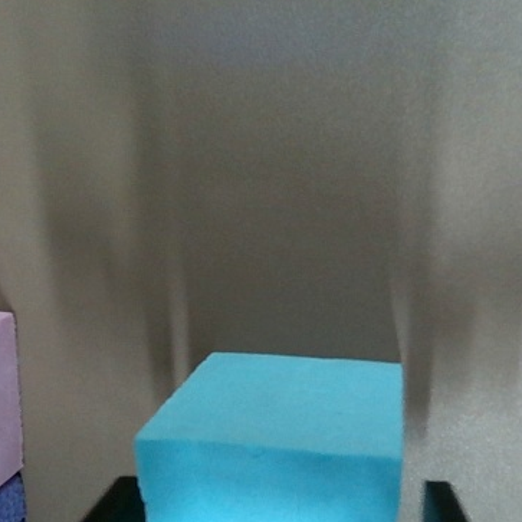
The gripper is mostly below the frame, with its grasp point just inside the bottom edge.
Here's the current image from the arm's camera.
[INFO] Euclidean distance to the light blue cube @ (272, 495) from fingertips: 48 mm
